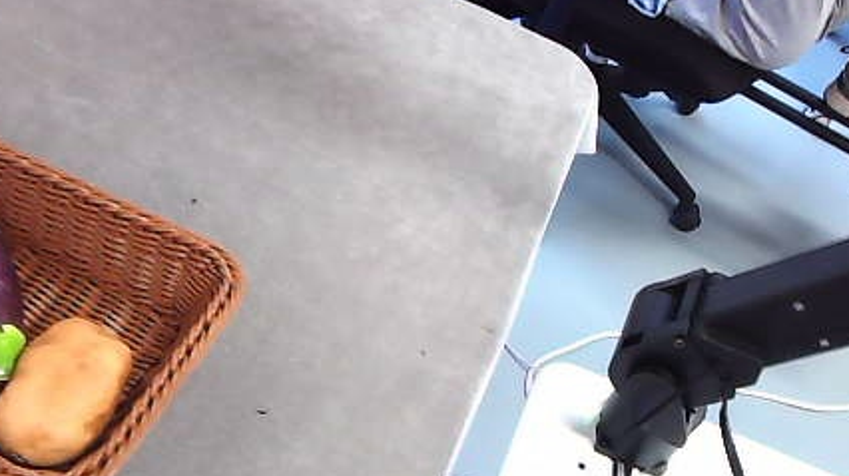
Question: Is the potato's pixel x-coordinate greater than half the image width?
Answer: no

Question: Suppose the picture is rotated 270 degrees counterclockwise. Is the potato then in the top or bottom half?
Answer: top

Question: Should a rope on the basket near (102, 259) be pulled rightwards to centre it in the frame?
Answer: yes

